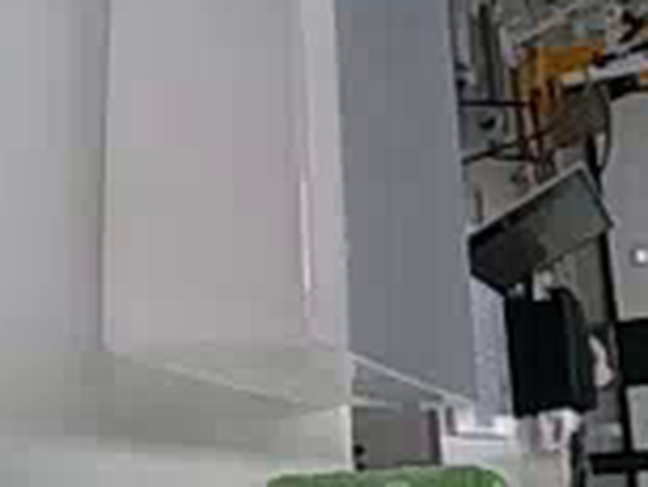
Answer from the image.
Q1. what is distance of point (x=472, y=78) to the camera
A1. about 482.9 cm

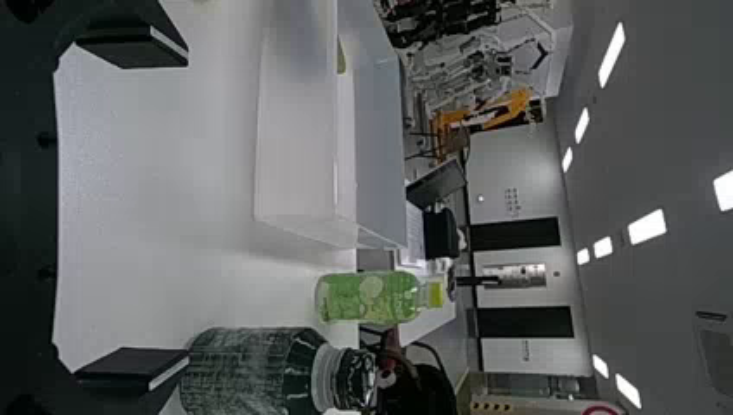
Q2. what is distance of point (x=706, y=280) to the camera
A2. about 338.7 cm

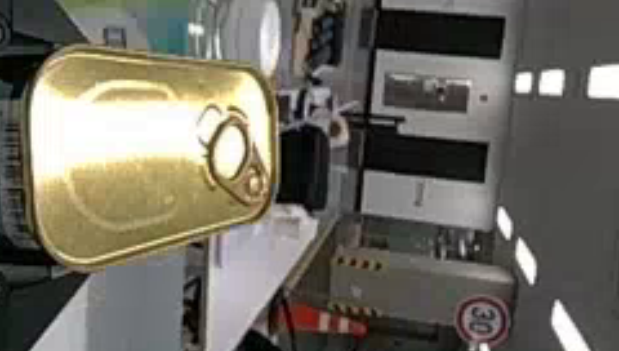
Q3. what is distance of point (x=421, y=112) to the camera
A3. about 819.2 cm

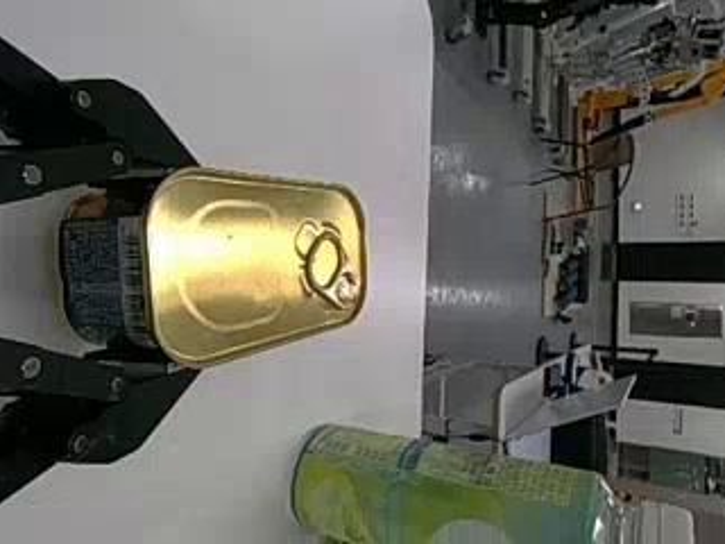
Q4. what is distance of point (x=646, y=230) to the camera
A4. about 672.0 cm

